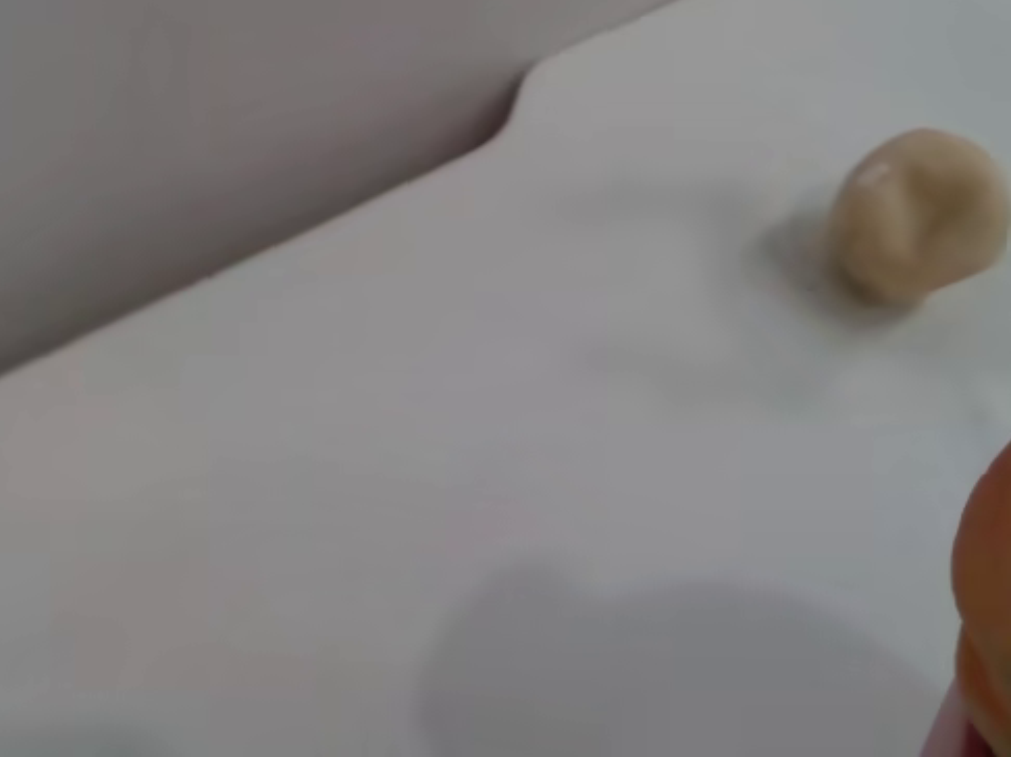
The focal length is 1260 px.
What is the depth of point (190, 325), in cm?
35.9
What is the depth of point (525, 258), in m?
0.411
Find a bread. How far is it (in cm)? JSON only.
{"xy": [924, 211], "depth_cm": 42.8}
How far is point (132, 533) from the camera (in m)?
0.312
